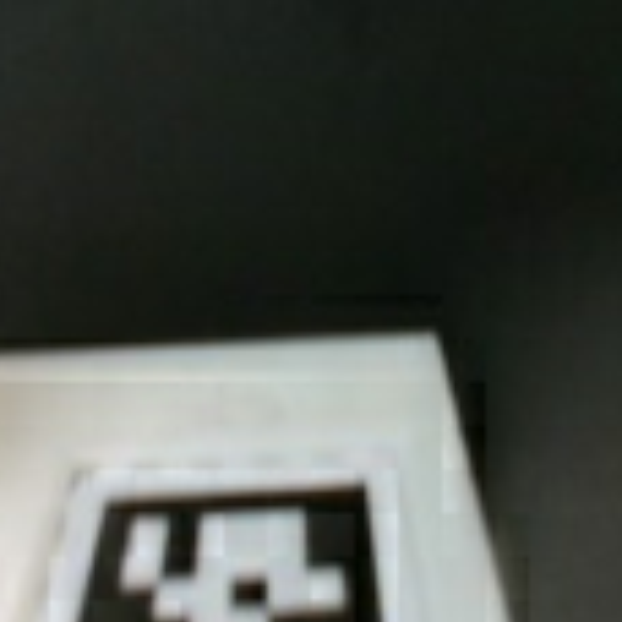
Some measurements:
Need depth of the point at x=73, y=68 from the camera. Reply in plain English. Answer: Around 9.0 cm.
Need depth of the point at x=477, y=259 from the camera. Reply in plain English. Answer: Around 9.3 cm.
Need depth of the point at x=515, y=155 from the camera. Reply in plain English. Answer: Around 9.1 cm.
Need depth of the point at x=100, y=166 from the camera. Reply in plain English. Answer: Around 9.2 cm.
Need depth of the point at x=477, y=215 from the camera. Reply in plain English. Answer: Around 9.2 cm.
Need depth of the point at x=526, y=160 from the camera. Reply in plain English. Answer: Around 9.1 cm.
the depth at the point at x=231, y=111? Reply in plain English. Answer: Approximately 9.1 cm.
